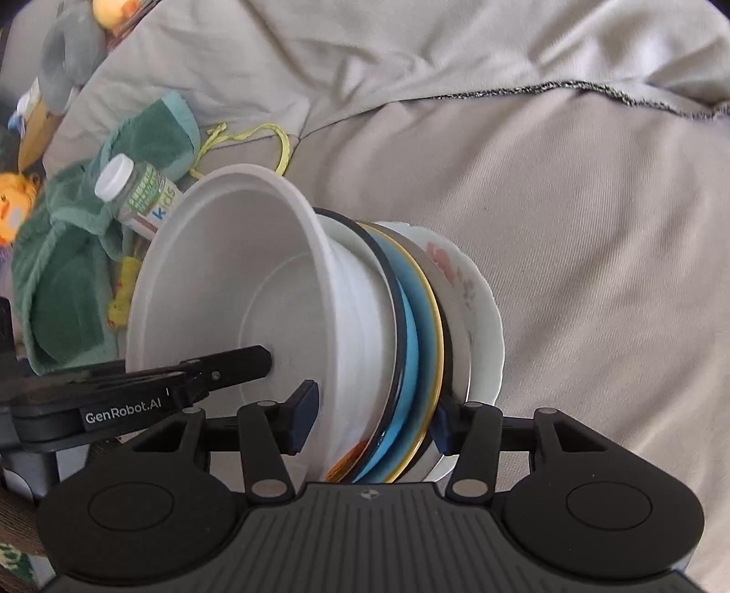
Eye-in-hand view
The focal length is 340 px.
Q1. Give me the depth of the surface at 540,384. In m, please. Number only.
A1. 0.190

Q2. Give me the depth of the surface at 251,582. In m, please. Number only.
A2. 0.034

Q3. Give me the depth of the surface at 515,119. In m, please. Number only.
A3. 0.263

Q4. Give me the depth of the surface at 515,49. In m, please. Number only.
A4. 0.258

Q5. Give me the depth of the surface at 531,249. In m, please. Number only.
A5. 0.221

Q6. Give me the depth of the surface at 270,260. In m, please. Number only.
A6. 0.150

Q7. Give me the range from the camera to the surface at 317,543. In m, please. Number only.
A7. 0.043

